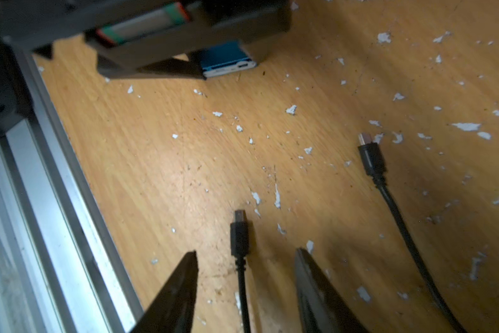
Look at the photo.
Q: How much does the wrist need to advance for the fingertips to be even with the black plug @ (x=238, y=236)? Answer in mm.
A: roughly 31 mm
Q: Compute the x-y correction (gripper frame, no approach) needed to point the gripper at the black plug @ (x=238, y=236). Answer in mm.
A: 2 mm left, 21 mm down
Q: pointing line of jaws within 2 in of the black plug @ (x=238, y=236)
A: yes
